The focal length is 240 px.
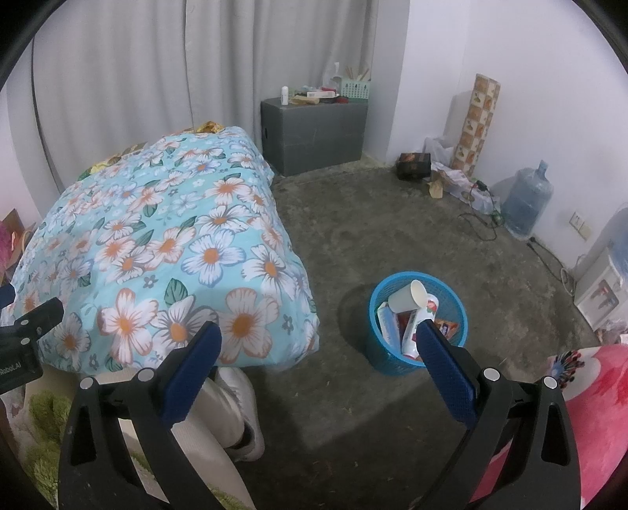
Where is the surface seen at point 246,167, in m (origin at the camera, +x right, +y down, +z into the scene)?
(-0.122, -0.158, 0.376)

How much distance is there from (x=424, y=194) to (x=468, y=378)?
1453 mm

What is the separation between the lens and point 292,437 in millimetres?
499

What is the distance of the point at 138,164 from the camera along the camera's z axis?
403 mm

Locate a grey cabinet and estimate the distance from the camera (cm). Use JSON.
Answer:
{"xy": [314, 132], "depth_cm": 120.8}

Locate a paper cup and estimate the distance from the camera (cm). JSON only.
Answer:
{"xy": [408, 296], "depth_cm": 55.5}

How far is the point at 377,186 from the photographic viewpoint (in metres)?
1.323

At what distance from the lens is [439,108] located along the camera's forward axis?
1350 millimetres

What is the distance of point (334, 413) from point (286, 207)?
2.972 feet

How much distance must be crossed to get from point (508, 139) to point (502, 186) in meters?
0.352

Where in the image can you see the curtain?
(157, 71)

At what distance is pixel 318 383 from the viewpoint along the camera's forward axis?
61.0 centimetres

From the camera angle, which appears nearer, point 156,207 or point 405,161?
point 156,207

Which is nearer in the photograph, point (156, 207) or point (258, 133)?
point (156, 207)

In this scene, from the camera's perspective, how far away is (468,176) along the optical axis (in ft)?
4.490

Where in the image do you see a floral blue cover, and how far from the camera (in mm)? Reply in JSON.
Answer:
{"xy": [157, 243], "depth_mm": 241}

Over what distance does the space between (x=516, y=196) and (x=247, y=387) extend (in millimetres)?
1676

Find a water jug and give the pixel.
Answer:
(526,204)

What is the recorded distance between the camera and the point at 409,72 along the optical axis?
1.061 m

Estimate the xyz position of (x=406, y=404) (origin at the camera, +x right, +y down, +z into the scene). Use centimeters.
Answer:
(25.3, 41.4, 57.0)

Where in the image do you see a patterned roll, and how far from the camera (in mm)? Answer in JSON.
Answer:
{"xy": [477, 122], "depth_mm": 1100}

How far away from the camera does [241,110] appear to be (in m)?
1.098
